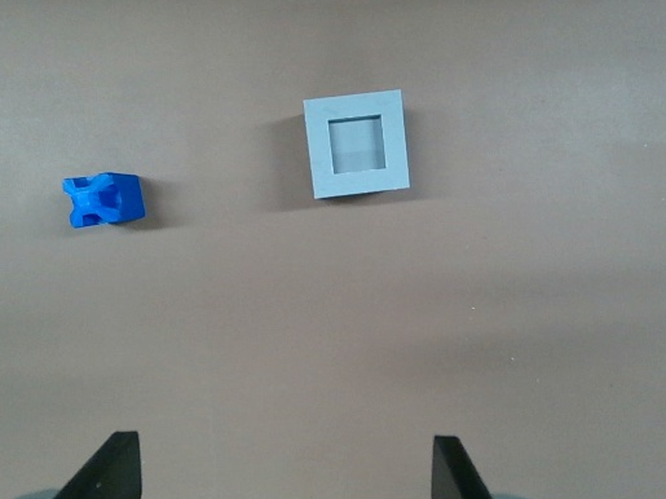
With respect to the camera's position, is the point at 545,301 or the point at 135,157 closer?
the point at 135,157

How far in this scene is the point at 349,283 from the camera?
0.555 meters

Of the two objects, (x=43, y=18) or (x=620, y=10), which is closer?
(x=43, y=18)

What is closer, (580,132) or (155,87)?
(155,87)

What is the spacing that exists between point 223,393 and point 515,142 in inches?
16.89

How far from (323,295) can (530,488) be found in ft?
1.151

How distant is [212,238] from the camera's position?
0.539 metres

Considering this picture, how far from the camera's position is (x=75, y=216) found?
449mm

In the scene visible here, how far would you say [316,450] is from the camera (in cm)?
57.4

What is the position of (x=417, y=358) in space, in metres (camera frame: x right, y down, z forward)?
(0.096, 0.126, 0.570)

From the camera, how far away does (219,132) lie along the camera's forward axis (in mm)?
527

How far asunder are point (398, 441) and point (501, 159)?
34.3 cm

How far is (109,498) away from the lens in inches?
4.55

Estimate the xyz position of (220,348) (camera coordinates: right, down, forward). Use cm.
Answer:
(-12.6, 11.1, 55.2)

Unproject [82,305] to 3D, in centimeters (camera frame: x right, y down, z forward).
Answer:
(-27.4, 6.2, 53.6)

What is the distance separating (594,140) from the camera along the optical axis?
21.96 inches

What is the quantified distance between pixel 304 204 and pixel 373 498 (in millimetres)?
357

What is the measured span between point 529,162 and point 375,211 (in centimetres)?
17.9

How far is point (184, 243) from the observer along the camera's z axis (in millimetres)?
537

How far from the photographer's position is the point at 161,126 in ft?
1.712

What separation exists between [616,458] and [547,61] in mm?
478
